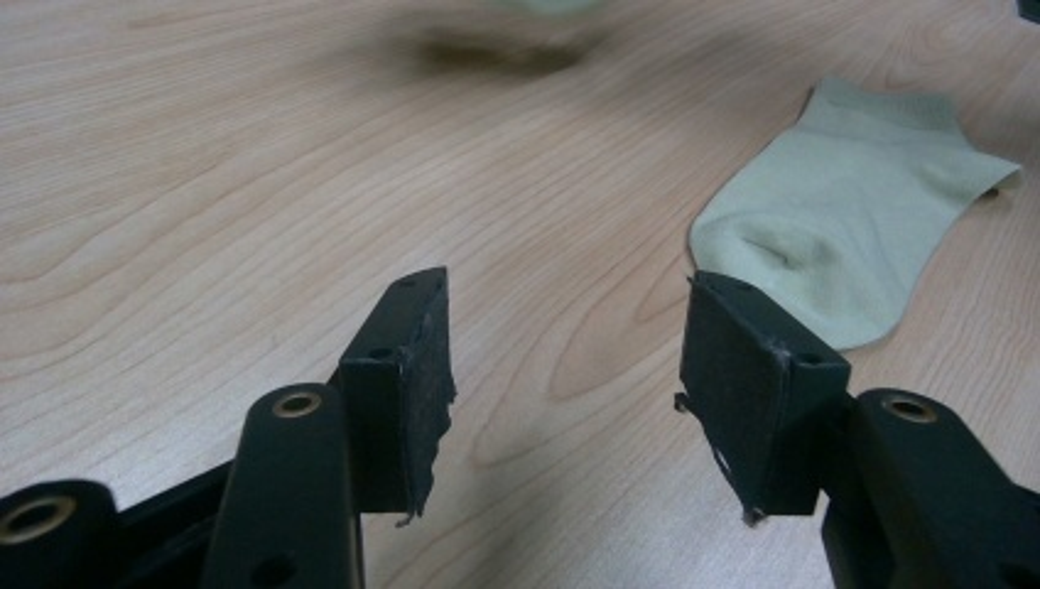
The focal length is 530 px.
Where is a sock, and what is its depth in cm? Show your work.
Pixel: (825, 224)
Opposite edges: (773, 142), (921, 267)
Apparent size = √((921 − 773)² + (267 − 142)²) = 194 px
Physical size ≈ 7.7 cm
Depth = focal length × physical size ÷ apparent size = 530 × 7.7 ÷ 194 = 21.0 cm
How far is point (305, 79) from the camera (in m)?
0.211
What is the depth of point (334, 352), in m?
0.143
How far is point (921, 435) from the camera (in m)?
0.063
